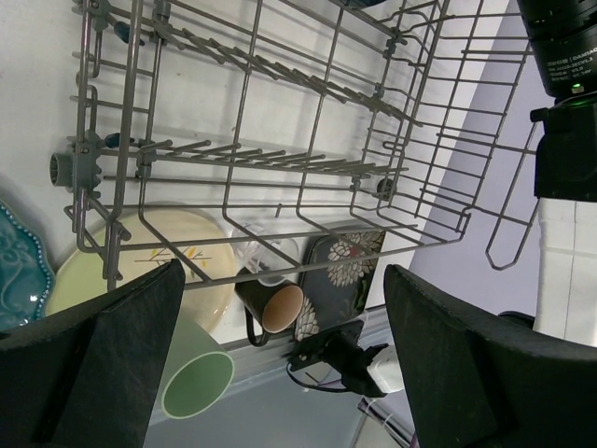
In this photo, which way must the mug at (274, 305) travel vertically to reach the pale green cup: up or down?
[A] down
[B] up
=> [A] down
Assuming the camera doesn't move, which way should the teal scalloped plate at (25, 273) be pushed sideways so it sits in the horizontal centre of the image?
[A] right
[B] left
=> [A] right
Taking the mug as the reference, is the teal scalloped plate at (25, 273) closer or farther from the camera's point of view?
[A] farther
[B] closer
=> [B] closer
To reach the teal scalloped plate at (25, 273), which way would the pale green cup need to slide across the image, right or left?
[A] left
[B] right
=> [A] left
Tell me whether the teal scalloped plate at (25, 273) is left or right of the mug in the image.
[A] right
[B] left
=> [B] left
In the image, to move the teal scalloped plate at (25, 273) to the pale green cup, is the direction down or up?
[A] up
[B] down
=> [B] down
